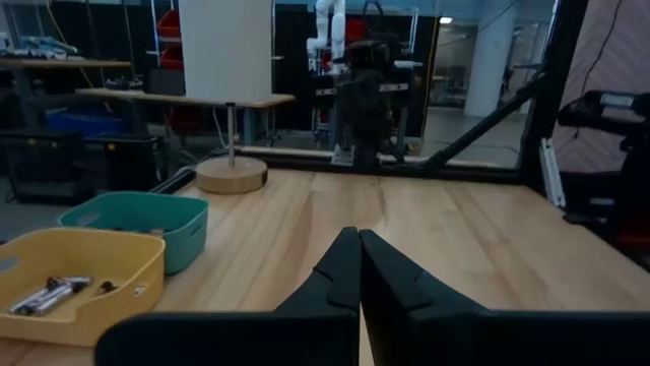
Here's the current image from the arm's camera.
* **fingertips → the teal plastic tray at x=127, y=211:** 45 centimeters
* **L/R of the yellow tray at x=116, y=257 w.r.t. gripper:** left
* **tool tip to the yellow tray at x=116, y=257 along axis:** 21 centimeters
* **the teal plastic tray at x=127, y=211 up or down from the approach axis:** down
